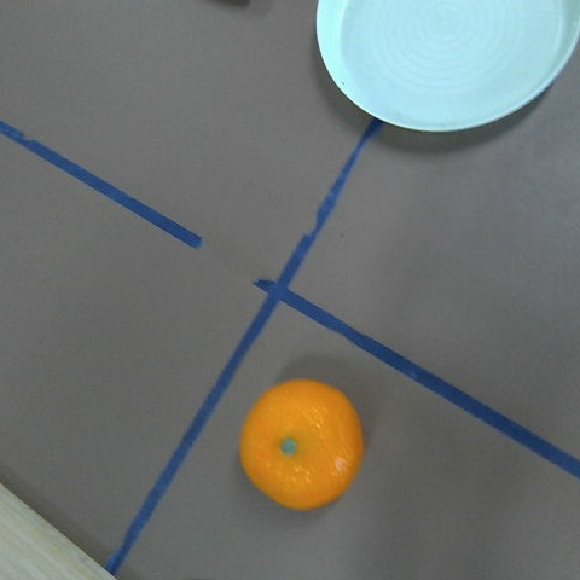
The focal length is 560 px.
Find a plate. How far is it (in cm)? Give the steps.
Location: (428, 65)
Edges: (325, 65), (563, 65)
Size in pixels = 563 − 325 = 238 px
Actual size ≈ 16.4 cm
Distance = focal length × actual size ÷ size in pixels = 560 × 16.4 ÷ 238 = 38.6 cm
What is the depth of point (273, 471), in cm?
32.3
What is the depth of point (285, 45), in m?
0.436
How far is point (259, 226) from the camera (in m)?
0.413
